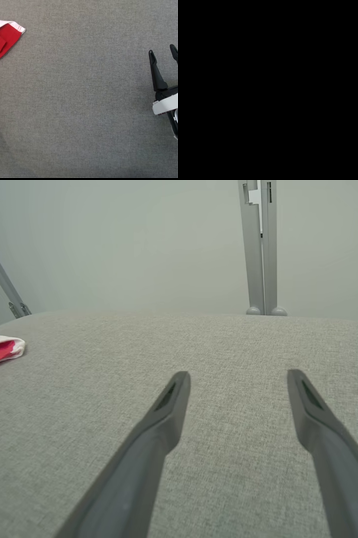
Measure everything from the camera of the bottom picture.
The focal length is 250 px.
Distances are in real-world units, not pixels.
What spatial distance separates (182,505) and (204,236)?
0.580m

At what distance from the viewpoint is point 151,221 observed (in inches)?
24.60

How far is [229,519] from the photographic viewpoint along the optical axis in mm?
115

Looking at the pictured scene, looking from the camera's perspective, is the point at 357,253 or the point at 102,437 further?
the point at 357,253

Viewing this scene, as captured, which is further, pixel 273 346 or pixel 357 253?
pixel 357 253

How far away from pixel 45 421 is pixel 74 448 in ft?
0.159

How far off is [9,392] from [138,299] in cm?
57.5

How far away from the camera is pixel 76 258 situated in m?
0.833

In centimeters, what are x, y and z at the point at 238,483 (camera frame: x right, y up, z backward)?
(3.2, -6.6, -12.7)

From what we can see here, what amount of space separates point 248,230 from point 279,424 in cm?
49.5

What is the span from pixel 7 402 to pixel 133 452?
0.226m

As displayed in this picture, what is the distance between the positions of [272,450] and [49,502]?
130mm

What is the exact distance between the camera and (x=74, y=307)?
981 mm

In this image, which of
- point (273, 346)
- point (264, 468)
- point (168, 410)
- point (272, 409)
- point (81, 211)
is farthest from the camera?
point (81, 211)

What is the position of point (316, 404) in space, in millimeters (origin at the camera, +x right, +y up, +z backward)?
(49, -16, -80)

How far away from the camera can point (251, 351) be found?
224 millimetres

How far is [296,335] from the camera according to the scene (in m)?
0.236

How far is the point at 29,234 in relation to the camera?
876 millimetres

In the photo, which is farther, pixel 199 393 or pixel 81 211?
pixel 81 211

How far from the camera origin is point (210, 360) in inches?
8.92

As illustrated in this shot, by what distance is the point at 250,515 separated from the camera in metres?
0.113

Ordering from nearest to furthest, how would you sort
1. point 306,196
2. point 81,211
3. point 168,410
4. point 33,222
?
point 168,410, point 306,196, point 81,211, point 33,222

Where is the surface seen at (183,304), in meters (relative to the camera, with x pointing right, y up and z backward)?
(0.015, 0.158, -0.722)
